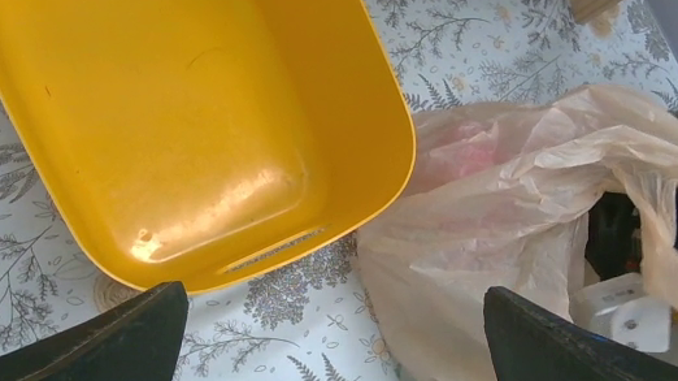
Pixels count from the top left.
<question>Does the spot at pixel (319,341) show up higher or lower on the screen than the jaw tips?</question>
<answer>lower</answer>
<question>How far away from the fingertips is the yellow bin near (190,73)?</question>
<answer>295 mm</answer>
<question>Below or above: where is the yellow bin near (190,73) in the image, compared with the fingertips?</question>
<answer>above</answer>
